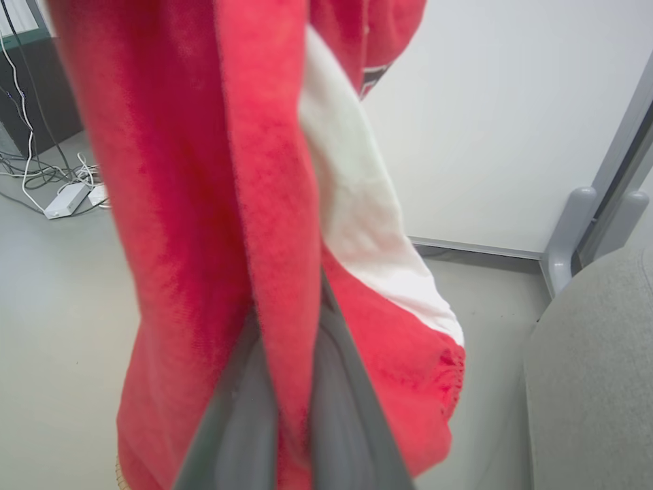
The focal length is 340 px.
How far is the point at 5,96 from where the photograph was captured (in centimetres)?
124.1

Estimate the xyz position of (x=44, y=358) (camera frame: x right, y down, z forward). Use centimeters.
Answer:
(-60.3, 24.5, 64.6)

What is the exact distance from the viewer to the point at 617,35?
0.462 m

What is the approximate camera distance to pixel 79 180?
120.7 cm

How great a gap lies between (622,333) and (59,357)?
91.4 cm

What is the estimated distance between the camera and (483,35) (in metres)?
0.502

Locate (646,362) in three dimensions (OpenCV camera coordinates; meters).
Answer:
(0.258, 0.095, 0.277)

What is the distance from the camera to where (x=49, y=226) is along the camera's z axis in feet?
3.344

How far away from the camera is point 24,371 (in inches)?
24.55

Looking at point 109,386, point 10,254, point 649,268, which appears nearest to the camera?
point 649,268

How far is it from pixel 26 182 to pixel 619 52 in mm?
1850

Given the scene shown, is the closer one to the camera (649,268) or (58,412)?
(649,268)

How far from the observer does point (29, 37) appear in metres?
1.325

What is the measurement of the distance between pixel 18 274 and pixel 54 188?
52.1 cm

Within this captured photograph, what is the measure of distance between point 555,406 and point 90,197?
4.558 feet

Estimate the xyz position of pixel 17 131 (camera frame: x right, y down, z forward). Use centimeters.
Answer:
(-138.8, -51.4, 132.8)

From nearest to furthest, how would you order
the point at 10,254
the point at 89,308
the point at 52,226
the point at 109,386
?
the point at 109,386
the point at 89,308
the point at 10,254
the point at 52,226

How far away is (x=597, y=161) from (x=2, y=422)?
1.156 meters

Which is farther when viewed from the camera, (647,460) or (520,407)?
(520,407)

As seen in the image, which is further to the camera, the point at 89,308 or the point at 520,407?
the point at 89,308

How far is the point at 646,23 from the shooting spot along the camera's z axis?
1.460 ft

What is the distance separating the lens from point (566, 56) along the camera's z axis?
493mm

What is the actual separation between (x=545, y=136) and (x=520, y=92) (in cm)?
9.0
